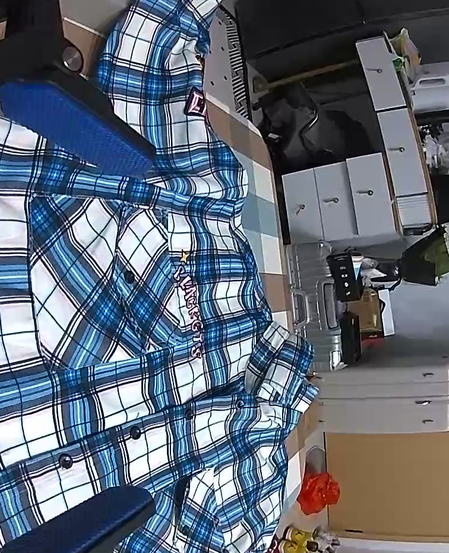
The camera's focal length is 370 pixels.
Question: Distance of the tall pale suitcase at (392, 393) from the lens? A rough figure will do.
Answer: The depth is 52 in.

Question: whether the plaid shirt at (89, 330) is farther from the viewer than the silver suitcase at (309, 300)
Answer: No.

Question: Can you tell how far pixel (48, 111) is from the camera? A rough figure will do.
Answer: About 3 in.

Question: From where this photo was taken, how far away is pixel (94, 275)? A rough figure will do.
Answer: The depth is 12 in.

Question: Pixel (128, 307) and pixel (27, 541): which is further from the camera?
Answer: Pixel (128, 307) lies farther out.

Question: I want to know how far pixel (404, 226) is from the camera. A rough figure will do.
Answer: Pixel (404, 226) sits about 56 in away.

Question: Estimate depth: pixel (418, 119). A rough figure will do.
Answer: It's 52 in away.

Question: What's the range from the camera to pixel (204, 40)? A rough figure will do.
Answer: Approximately 16 in.

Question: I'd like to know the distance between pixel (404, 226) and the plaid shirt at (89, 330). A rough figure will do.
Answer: Just about 57 in.

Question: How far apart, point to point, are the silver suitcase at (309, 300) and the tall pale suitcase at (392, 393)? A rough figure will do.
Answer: 21 in

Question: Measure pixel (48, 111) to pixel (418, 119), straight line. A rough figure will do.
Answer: The distance is about 65 in.

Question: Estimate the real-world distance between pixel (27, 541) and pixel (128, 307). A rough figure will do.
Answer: Close to 11 in.

